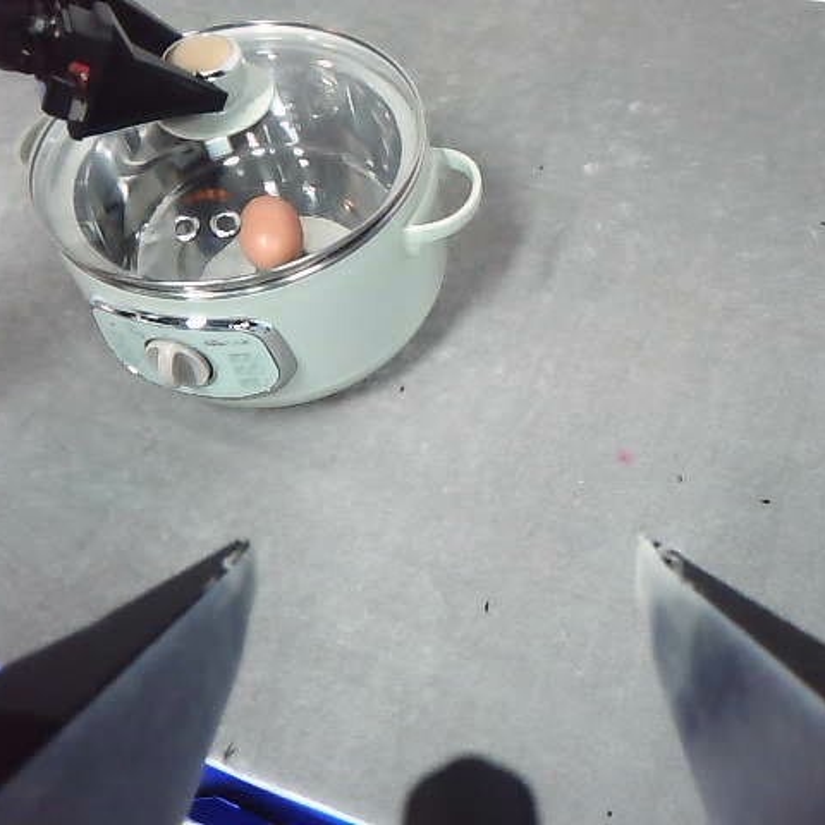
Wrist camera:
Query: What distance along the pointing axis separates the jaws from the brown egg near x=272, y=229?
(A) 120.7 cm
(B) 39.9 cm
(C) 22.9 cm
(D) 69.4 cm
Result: B
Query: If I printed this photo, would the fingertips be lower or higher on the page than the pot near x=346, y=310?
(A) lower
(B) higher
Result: A
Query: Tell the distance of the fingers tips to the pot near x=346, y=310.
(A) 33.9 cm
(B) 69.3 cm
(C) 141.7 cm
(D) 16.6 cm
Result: A
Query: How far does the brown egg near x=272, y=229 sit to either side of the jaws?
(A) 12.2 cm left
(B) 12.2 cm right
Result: A
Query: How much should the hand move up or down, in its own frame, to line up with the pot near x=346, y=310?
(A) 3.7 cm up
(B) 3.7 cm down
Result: B
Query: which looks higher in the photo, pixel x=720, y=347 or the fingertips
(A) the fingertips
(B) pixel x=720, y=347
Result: B
